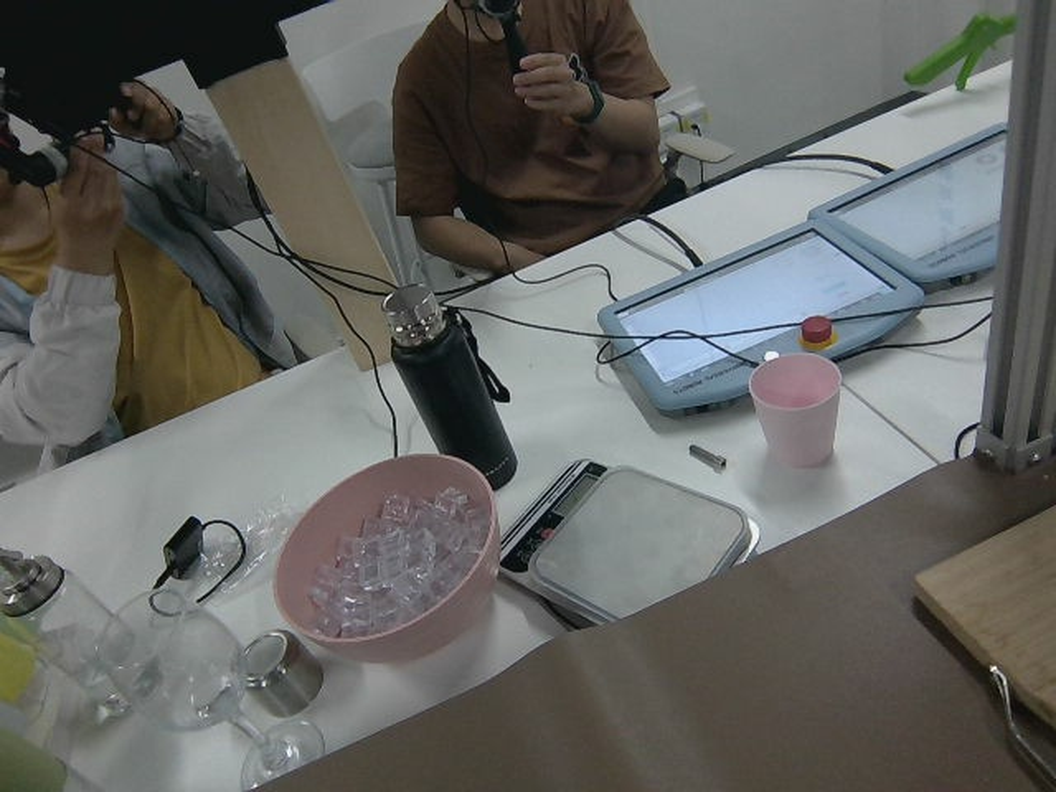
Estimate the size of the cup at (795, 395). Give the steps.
Physical span: about 10.0 cm
Edge pixels: (795, 353), (795, 466)
Span in pixels = 466 - 353 = 113 px
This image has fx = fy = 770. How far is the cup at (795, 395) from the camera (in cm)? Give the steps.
Depth = focal length * physical span / span in pixels = 770 * 10.0 / 113 = 68.1 cm
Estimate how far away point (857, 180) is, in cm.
103.0
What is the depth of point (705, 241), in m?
1.024
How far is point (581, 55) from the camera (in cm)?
135.3
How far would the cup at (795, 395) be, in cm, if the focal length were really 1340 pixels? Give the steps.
Depth = focal length * physical span / span in pixels = 1340 * 10.0 / 113 = 118.6 cm
